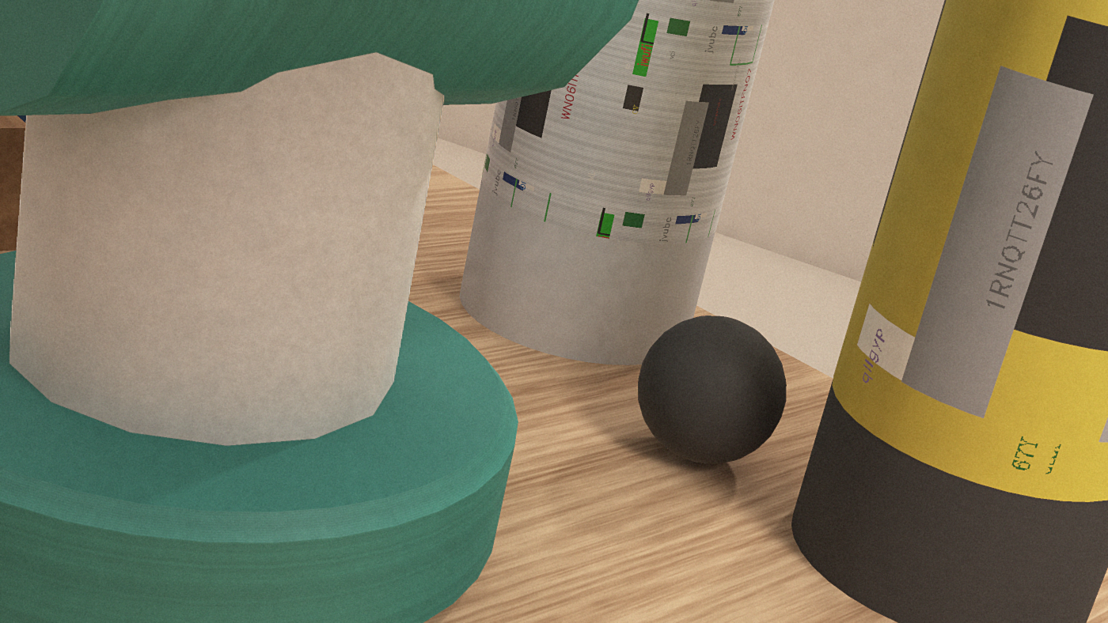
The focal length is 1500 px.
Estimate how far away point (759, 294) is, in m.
3.210
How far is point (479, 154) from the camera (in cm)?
377.2
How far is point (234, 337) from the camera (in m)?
0.283
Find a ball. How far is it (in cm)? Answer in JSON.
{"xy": [711, 389], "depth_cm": 38.5}
